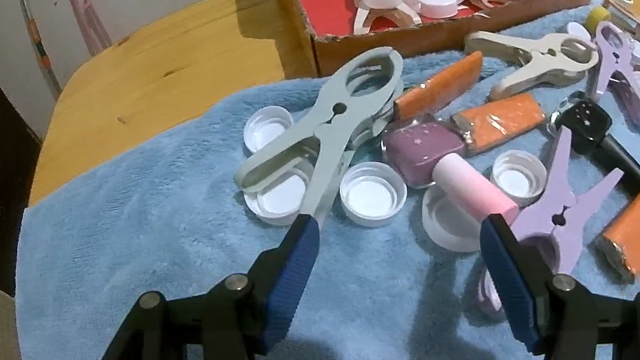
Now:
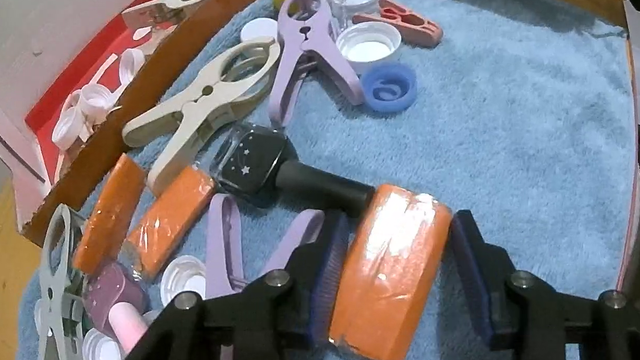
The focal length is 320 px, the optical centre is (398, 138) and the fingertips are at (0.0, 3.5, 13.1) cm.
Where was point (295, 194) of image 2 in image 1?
[604, 156]
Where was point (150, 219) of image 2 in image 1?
[486, 111]
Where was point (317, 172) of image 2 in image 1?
[625, 152]
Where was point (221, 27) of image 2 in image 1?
[554, 12]
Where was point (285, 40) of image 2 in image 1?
[603, 54]
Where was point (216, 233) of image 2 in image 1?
[564, 154]
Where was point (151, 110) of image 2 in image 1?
[497, 35]
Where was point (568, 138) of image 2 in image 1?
out of view
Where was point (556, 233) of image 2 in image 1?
out of view
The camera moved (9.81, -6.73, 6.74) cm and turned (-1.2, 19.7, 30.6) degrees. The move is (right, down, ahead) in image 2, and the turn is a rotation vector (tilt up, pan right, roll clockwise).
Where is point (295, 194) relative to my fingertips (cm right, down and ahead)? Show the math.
Match in image 1: (604, 156)
Lens distortion: too large to triangulate
Estimated depth ~ 13.0 cm
Right of the camera ~ -4.4 cm
Down from the camera ~ 2.4 cm
From the fingertips = (right, down, depth) - fingertips = (-4.4, 2.4, 13.0) - (0.0, 3.5, 13.1) = (-4.4, -1.1, -0.1) cm
If I closed now, would that point be between the fingertips? maybe
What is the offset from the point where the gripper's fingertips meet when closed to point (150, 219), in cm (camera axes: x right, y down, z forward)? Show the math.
Match in image 1: (486, 111)
Lens distortion: too large to triangulate
Estimated depth ~ 12.0 cm
Right of the camera ~ -12.3 cm
Down from the camera ~ 4.0 cm
From the fingertips = (right, down, depth) - fingertips = (-12.3, 4.0, 12.0) - (0.0, 3.5, 13.1) = (-12.3, 0.5, -1.1) cm
If I closed now, would that point be between the fingertips? no
